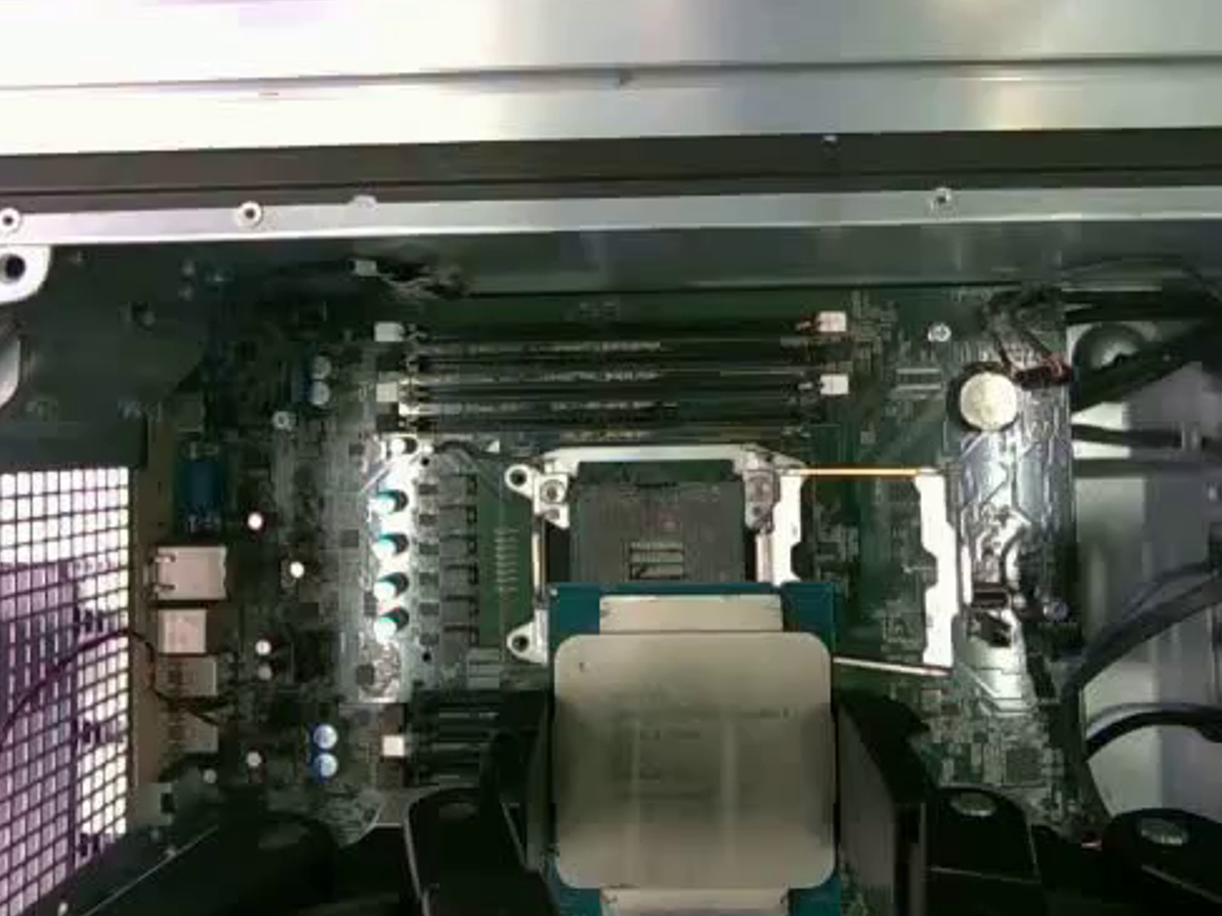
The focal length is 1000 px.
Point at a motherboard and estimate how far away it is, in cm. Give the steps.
Position in the image: (402, 465)
Opposite edges: (156, 564), (1072, 554)
Apparent size = √((1072 − 156)² + (564 − 554)²) = 916 px
Actual size ≈ 30.1 cm
Depth = focal length × actual size ÷ apparent size = 1000 × 30.1 ÷ 916 = 32.9 cm
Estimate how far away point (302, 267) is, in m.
0.291
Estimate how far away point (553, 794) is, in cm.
15.3
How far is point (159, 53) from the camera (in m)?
0.385
